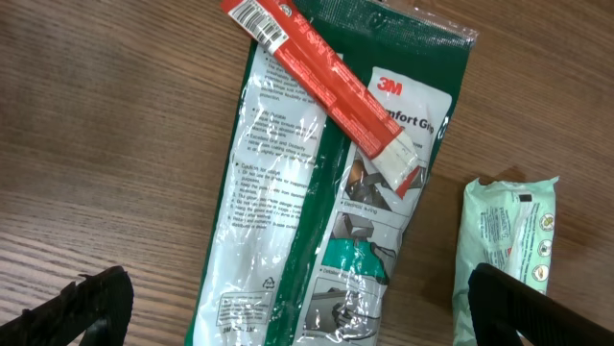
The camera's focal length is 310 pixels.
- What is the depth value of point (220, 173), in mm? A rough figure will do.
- In camera coordinates, point (220, 173) has a depth of 197 millimeters.
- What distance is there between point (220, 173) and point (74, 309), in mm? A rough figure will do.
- The Euclidean distance from point (220, 173) to point (74, 309) measures 132 millimeters.
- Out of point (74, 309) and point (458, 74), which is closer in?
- Of point (74, 309) and point (458, 74), the one in front from the camera's view is point (74, 309).
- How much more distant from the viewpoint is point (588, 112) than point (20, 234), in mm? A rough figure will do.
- The depth gap between point (20, 234) and the farther point (588, 112) is 57 millimeters.
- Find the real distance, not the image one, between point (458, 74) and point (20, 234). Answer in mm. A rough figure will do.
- Measured point to point, point (458, 74) and point (20, 234) are 291 millimeters apart.
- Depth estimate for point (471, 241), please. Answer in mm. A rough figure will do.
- The image puts point (471, 241) at a depth of 208 millimeters.
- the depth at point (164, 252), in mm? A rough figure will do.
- The distance from the camera to point (164, 252) is 198 millimeters.
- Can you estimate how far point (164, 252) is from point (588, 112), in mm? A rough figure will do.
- In the real scene, point (588, 112) and point (164, 252) are separated by 327 millimeters, point to point.
